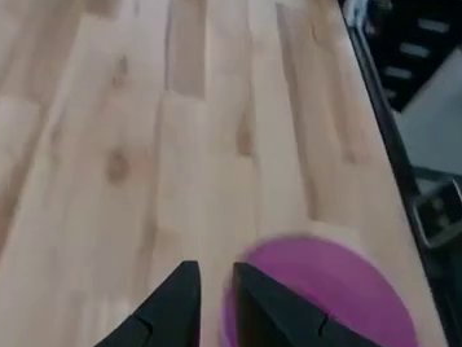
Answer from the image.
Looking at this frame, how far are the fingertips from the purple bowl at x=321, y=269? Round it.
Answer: It's 20 cm.
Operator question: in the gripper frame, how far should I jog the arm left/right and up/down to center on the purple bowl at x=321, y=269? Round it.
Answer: It's 9 cm right and 8 cm down in the gripper's frame.
